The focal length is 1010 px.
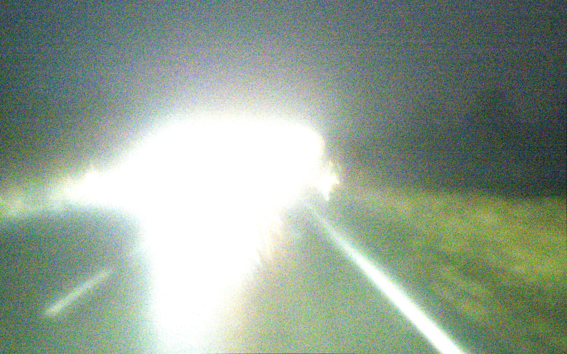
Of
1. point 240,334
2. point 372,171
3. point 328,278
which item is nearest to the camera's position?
point 240,334

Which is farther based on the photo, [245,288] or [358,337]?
[245,288]

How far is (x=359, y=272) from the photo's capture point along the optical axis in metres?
14.1

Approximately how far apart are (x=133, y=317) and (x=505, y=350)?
12.0 ft

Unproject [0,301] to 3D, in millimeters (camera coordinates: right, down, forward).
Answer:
(-3016, 1371, 10860)

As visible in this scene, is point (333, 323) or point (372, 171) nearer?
point (333, 323)

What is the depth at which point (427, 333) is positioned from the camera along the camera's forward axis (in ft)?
30.4

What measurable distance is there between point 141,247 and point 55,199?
21935 mm

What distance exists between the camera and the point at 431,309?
32.8 feet

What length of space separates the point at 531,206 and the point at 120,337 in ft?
48.4

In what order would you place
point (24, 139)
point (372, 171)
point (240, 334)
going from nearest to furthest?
1. point (240, 334)
2. point (24, 139)
3. point (372, 171)

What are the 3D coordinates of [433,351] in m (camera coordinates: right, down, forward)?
(1.24, 1.45, 8.29)

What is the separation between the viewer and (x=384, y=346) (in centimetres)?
858

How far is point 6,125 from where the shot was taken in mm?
38538

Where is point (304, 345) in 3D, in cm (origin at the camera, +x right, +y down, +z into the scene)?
(19, 142, 843)

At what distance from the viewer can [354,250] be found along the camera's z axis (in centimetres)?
1730

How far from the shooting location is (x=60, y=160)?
154 ft

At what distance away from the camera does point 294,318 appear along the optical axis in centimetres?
965

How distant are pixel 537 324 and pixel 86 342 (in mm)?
4379

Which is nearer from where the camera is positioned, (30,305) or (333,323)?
(333,323)

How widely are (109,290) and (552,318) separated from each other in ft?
16.7

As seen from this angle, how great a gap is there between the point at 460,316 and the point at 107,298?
383 cm

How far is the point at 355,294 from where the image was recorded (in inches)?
456
